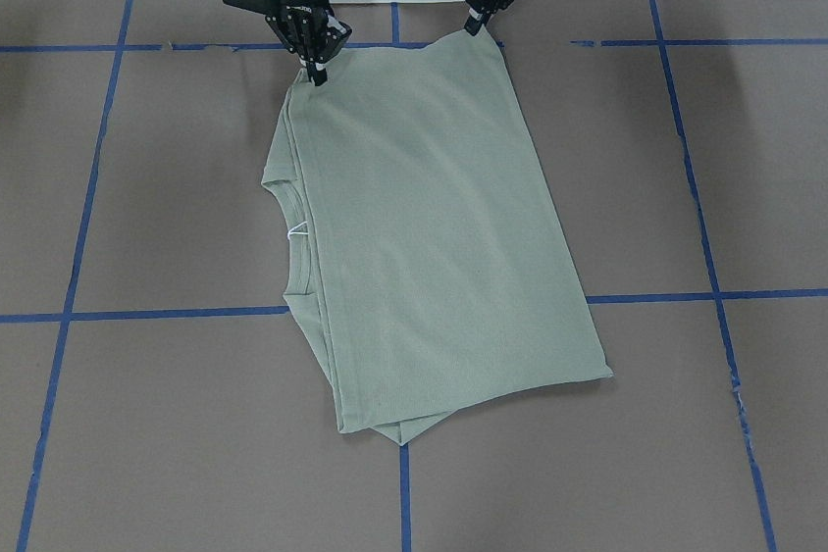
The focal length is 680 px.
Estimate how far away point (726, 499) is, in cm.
75.2
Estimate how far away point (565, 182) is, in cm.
91.6
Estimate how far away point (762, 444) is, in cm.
78.4
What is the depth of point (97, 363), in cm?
78.9
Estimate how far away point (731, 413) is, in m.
0.796
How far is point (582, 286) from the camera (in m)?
0.852
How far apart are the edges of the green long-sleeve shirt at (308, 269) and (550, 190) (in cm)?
33.1
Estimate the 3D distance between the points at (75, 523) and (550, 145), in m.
0.722
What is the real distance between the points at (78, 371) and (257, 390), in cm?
20.7
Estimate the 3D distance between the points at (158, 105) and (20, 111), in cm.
18.4
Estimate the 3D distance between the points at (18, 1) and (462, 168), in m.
0.713
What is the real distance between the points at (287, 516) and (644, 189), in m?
0.597
